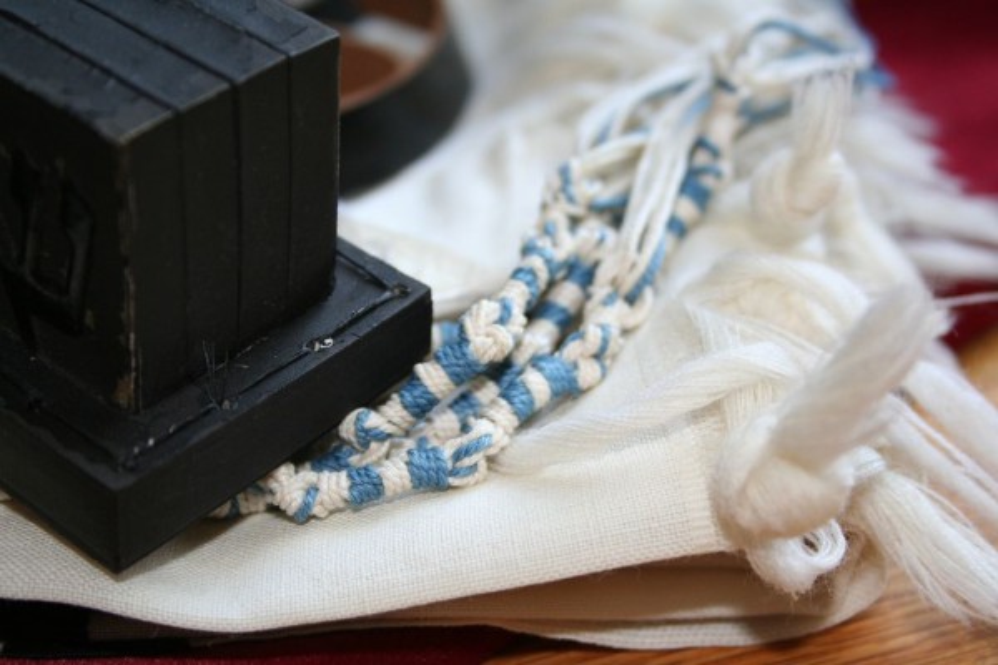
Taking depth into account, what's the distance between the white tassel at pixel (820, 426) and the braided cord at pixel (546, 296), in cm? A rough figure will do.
7 centimetres

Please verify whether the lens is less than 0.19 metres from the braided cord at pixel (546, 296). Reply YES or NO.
NO

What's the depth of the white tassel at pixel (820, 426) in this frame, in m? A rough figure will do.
0.30 metres

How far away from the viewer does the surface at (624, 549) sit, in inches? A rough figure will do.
13 inches

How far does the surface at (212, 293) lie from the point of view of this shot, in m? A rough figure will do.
0.31 metres

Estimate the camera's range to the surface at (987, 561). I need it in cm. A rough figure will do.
32 centimetres

